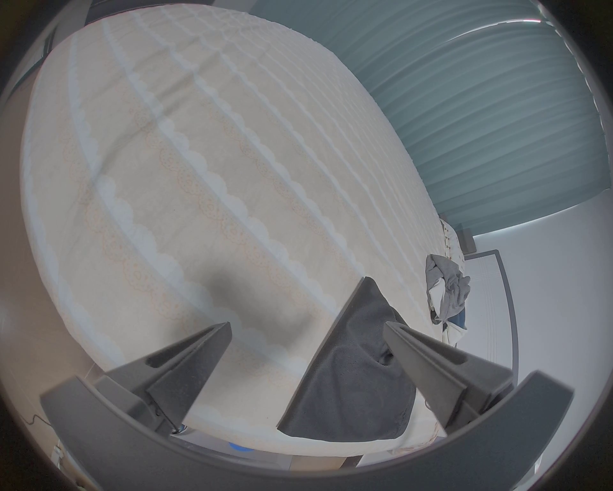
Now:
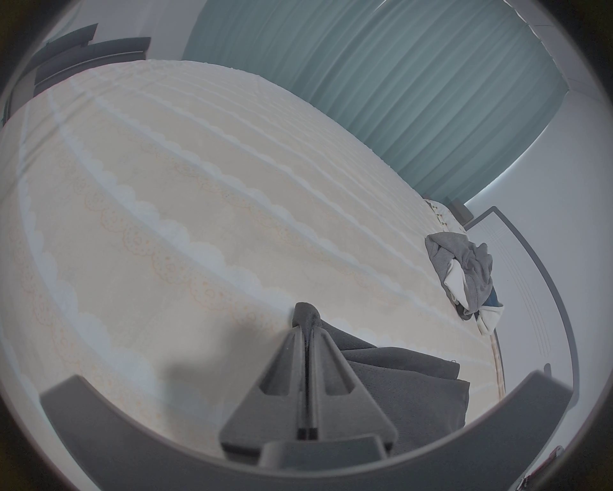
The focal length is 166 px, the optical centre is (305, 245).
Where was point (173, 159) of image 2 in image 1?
[316, 167]
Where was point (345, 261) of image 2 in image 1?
[383, 257]
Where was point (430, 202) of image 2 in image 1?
[444, 224]
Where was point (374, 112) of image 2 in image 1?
[426, 124]
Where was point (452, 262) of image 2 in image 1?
[440, 279]
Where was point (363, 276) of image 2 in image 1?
[389, 268]
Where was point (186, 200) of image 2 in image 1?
[329, 204]
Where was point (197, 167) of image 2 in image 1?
[329, 179]
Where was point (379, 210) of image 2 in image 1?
[405, 227]
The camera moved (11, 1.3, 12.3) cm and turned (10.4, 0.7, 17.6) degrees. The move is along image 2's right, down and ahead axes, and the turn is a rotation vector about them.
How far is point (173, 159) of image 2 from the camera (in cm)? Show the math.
In image 1: (316, 167)
Lens distortion: too large to triangulate
Estimated depth ~ 12.1 cm
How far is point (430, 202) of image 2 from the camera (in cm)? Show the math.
In image 1: (444, 224)
Lens distortion: too large to triangulate
Estimated depth ~ 104.2 cm
